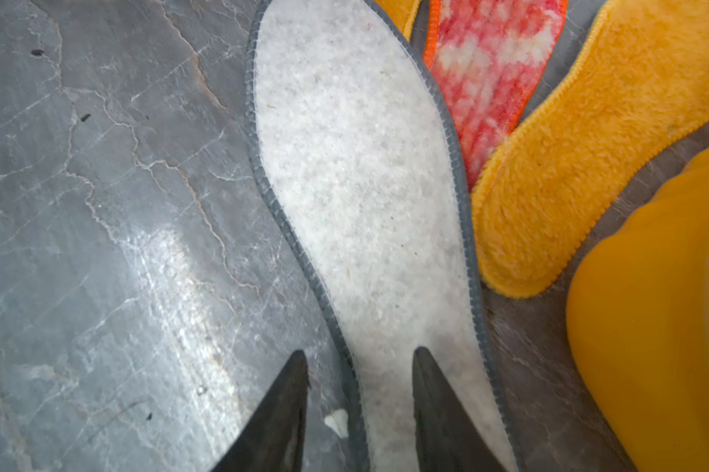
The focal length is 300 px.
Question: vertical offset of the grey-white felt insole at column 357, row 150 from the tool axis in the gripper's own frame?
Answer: 5.1 centimeters up

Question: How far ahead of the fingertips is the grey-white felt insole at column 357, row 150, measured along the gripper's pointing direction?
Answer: 5.7 centimeters

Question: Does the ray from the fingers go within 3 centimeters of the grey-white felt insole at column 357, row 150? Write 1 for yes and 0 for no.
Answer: 0

